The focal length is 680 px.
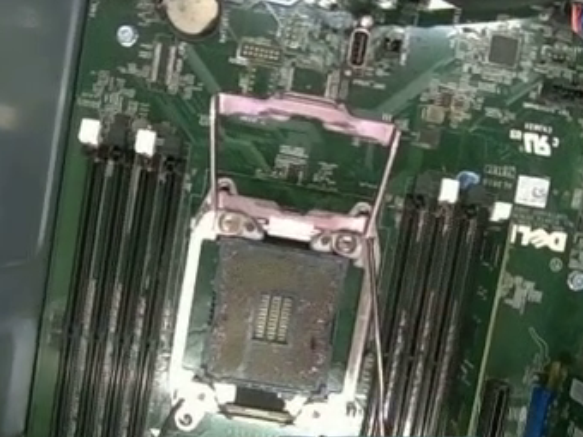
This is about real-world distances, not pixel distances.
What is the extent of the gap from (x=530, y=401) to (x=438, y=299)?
0.061 meters

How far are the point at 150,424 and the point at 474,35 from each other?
20.5 centimetres

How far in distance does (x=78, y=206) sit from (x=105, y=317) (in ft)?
0.149

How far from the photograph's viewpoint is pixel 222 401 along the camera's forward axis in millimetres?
274

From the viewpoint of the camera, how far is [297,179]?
27.5cm

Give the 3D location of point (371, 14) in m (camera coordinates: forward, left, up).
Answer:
(0.274, -0.032, 0.080)

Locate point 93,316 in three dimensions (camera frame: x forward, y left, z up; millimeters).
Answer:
(273, 78, -39)

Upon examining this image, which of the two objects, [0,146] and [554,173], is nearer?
[0,146]

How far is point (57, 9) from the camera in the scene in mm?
252

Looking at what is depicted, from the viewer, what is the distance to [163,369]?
0.275m

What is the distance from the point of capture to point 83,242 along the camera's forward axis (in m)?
0.272

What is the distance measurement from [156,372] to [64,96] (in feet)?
0.372

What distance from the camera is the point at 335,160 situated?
27.4 centimetres

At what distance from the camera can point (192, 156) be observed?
0.275 m

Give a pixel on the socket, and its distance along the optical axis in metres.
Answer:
[273, 311], 0.273 metres

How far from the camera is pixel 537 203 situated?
0.273 metres

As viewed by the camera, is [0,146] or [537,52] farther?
[537,52]

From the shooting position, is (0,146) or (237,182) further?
(237,182)
